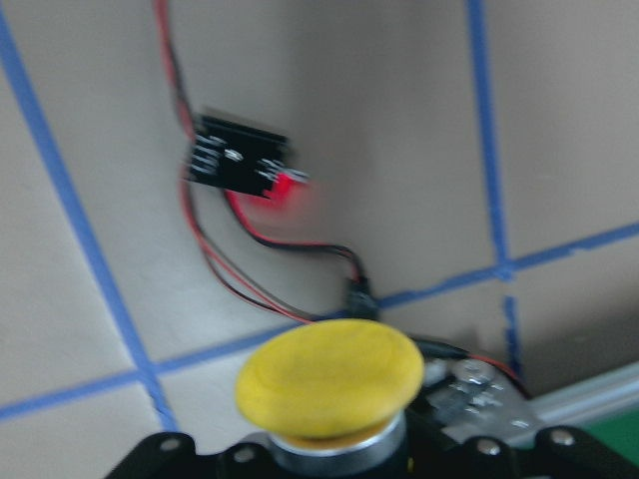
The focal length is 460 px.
width (the yellow-capped button) - 5 centimetres
the yellow-capped button distance from lens - 12 centimetres
